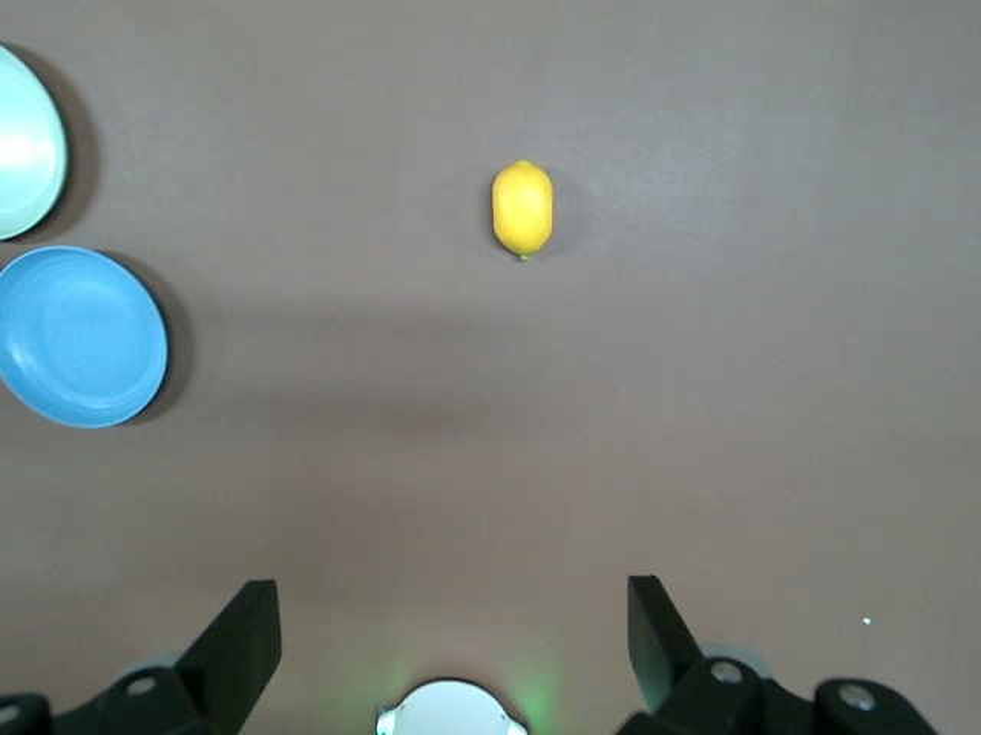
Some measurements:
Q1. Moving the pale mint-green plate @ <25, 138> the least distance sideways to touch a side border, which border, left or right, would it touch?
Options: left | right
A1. left

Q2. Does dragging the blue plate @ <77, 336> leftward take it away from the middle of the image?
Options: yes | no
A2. yes

